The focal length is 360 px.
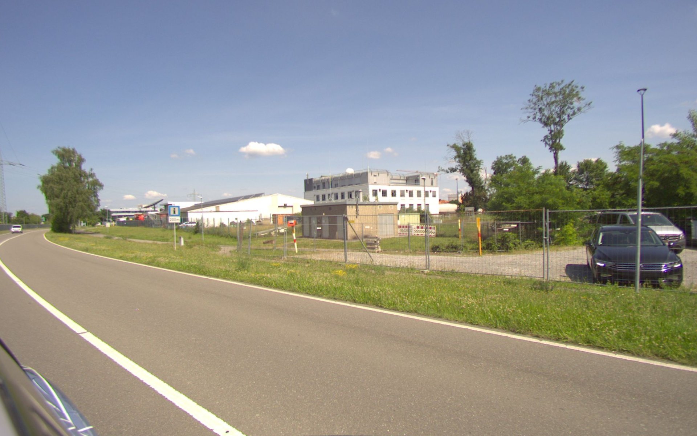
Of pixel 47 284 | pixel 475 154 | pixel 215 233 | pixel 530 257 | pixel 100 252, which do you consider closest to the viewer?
pixel 47 284

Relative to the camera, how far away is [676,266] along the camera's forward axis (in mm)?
8483

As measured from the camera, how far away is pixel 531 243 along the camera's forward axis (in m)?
21.9

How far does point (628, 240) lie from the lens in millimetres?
10546

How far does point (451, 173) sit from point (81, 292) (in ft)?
256

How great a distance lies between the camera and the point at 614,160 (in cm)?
2260

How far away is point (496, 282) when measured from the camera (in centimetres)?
875

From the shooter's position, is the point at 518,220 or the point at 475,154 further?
the point at 475,154

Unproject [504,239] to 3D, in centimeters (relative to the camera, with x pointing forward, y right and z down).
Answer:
(2296, 1026, 141)

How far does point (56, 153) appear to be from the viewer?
65.7 metres

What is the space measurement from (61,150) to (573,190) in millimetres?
78253

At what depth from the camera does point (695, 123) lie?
71.9ft

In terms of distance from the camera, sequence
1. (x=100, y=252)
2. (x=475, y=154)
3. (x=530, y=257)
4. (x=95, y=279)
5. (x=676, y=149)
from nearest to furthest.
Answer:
1. (x=95, y=279)
2. (x=530, y=257)
3. (x=100, y=252)
4. (x=676, y=149)
5. (x=475, y=154)

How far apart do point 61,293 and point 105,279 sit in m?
1.89

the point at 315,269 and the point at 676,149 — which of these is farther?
the point at 676,149

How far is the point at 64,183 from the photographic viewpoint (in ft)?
215

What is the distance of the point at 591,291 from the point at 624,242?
15.9 feet

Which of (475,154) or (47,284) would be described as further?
(475,154)

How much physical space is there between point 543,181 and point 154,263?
23504mm

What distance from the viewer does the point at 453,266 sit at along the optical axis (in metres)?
13.0

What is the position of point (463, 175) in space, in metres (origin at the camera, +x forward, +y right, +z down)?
(77.93, 25.81, -8.65)

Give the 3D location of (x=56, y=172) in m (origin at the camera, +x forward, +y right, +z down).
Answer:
(63.79, -50.44, -7.62)

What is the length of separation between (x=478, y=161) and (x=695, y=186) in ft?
195
